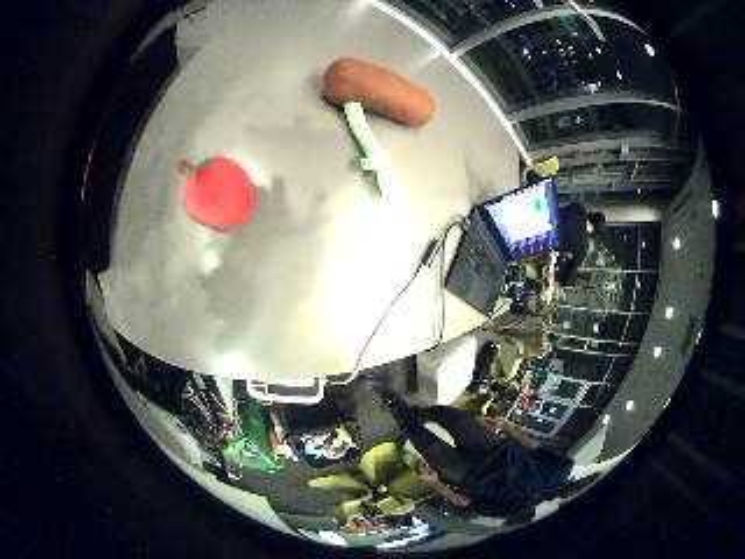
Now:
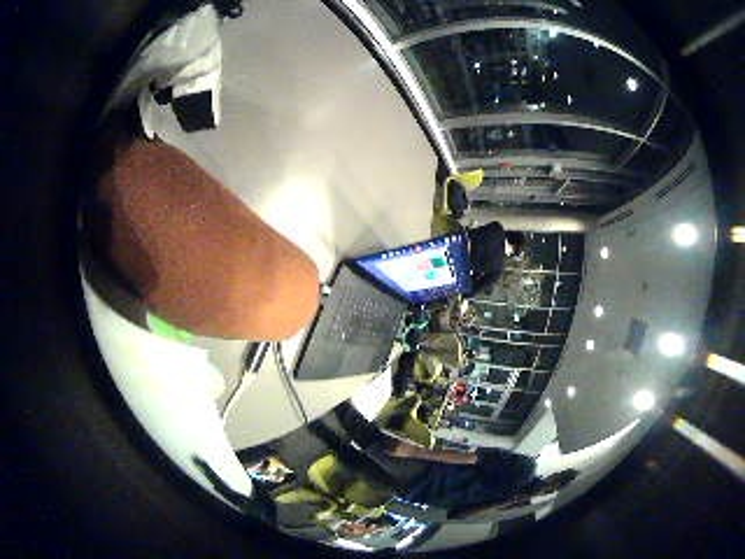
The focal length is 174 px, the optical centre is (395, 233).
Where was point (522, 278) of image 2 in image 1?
[605, 278]
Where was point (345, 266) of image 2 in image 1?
[476, 209]
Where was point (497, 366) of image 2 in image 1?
[569, 378]
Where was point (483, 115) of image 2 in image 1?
[545, 103]
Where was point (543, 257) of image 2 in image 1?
[625, 255]
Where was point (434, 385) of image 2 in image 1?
[507, 387]
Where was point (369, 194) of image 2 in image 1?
[481, 166]
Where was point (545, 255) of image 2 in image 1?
[627, 252]
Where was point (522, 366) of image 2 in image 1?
[594, 380]
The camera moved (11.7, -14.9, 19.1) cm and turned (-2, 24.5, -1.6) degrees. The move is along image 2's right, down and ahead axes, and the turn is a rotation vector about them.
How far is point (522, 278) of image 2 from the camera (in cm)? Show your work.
Same point in image 1: (605, 278)
Lens distortion: too large to triangulate
Depth ≈ 430.3 cm
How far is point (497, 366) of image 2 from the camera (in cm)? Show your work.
Same point in image 1: (569, 378)
Lens distortion: too large to triangulate
Depth ≈ 413.0 cm
